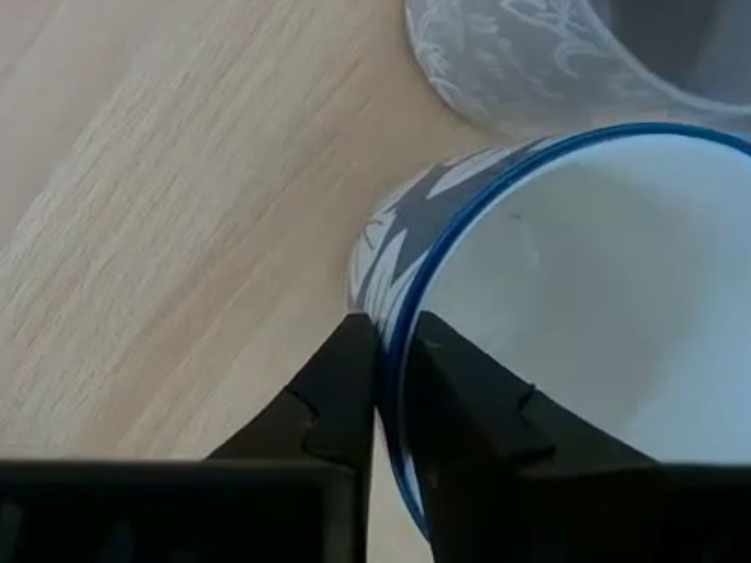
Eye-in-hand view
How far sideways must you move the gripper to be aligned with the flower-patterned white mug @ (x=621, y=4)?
100mm right

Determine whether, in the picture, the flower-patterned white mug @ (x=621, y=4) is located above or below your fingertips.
Above

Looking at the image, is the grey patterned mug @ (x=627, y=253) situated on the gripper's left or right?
Right

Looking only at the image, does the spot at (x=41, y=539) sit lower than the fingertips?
Yes

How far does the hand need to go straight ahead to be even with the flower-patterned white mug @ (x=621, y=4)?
135mm

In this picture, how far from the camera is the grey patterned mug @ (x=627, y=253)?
139mm

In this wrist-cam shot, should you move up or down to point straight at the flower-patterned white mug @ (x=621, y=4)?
Up

